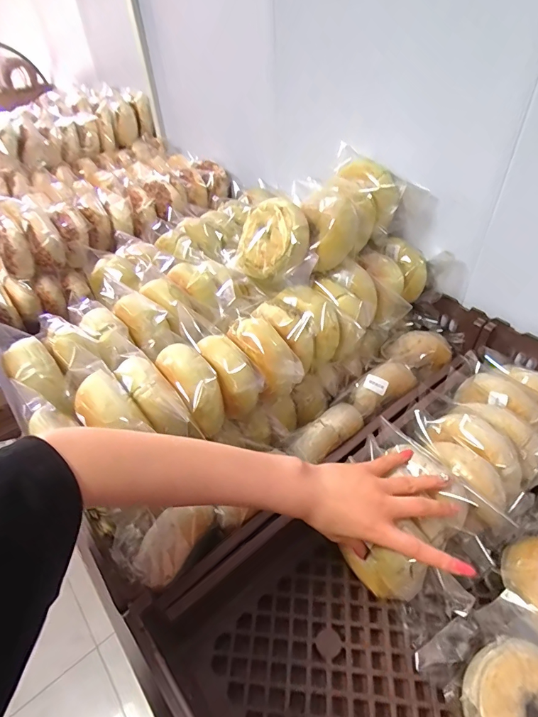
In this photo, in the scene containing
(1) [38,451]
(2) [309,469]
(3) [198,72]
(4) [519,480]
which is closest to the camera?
(1) [38,451]

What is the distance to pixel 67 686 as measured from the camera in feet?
3.752

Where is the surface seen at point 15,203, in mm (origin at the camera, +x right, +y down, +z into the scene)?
(-452, -276, 719)

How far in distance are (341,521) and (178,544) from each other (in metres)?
0.152

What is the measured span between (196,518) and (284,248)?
0.323 m

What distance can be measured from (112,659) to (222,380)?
3.955 feet

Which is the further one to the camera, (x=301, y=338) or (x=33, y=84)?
(x=33, y=84)

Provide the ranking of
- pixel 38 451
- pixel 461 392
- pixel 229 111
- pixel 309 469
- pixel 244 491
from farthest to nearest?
1. pixel 229 111
2. pixel 461 392
3. pixel 309 469
4. pixel 244 491
5. pixel 38 451

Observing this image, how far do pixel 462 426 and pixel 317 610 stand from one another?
256mm

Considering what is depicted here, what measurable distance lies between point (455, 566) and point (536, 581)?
0.130 meters

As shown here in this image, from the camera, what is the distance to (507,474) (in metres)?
0.443

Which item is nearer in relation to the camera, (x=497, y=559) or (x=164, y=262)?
(x=497, y=559)

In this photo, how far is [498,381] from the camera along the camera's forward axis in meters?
0.502

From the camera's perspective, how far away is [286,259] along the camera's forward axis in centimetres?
49.9

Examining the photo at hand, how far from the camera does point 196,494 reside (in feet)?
1.054

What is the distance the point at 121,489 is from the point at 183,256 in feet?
1.322

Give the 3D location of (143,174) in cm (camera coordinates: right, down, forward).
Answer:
(-25.6, -37.7, 82.5)

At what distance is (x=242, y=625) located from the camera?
0.420m

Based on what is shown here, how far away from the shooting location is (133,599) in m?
0.320

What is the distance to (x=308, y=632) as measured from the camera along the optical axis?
41.4 centimetres

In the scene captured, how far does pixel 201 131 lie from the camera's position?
1034 mm

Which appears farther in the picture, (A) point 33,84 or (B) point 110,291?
(A) point 33,84

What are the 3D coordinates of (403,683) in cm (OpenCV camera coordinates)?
(12.9, 31.2, 38.8)
